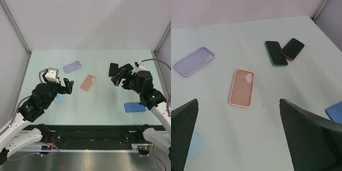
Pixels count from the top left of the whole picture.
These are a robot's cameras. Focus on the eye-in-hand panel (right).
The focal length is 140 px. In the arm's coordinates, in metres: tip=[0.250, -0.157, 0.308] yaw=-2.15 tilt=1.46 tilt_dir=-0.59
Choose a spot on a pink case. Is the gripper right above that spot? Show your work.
Pink case: pixel (242, 88)
Spot straight below the gripper: (225, 149)
Error right in the image ≈ 0.048 m
Error up in the image ≈ 0.202 m
Image right, in the arm's axes = (cos(yaw), sin(yaw)) = (cos(-2.15), sin(-2.15)) = (-0.547, -0.837)
Image up, in the arm's axes = (-sin(yaw), cos(yaw)) = (0.837, -0.547)
Move = error right * image right + error up * image up = 0.048 * (-0.547, -0.837) + 0.202 * (0.837, -0.547) = (0.143, -0.151) m
Target = tip + move = (0.250, -0.157) + (0.143, -0.151) = (0.393, -0.308) m
Distance to move = sqrt(0.143^2 + (-0.151)^2) = 0.208 m
Lined up (within 0.02 m)? 0.208 >= 0.02, so no
